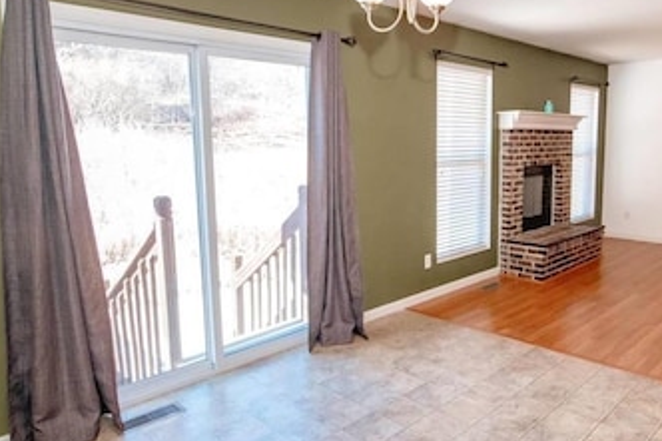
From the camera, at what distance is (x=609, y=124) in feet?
23.4

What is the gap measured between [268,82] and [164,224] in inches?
44.2

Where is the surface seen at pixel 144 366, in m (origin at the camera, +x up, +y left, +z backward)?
(-0.83, 1.06, -3.19)

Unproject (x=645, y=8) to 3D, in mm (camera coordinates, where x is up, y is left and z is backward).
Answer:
(1691, -2514, -3951)

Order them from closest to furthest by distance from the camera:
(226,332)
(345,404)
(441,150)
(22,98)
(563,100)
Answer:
(22,98), (345,404), (226,332), (441,150), (563,100)

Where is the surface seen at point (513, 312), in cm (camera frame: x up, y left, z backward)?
(-76, -154, -430)

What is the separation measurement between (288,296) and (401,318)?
992mm

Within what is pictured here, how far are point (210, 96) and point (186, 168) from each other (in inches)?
17.6

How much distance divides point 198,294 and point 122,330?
457 mm

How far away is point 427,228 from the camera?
4.60 m

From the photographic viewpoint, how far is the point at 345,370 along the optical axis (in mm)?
3361

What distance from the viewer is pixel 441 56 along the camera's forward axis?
4506 millimetres

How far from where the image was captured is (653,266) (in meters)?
5.58

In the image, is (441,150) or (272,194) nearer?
(272,194)

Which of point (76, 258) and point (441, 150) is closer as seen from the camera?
point (76, 258)

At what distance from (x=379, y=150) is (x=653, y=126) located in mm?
4777

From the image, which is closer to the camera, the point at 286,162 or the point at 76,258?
the point at 76,258

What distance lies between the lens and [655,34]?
16.3 feet

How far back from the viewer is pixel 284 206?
372cm

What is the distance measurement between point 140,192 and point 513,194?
148 inches

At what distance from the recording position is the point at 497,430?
2600mm

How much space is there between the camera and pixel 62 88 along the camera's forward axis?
2527mm

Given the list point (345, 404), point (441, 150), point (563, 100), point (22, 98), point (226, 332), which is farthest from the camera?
point (563, 100)
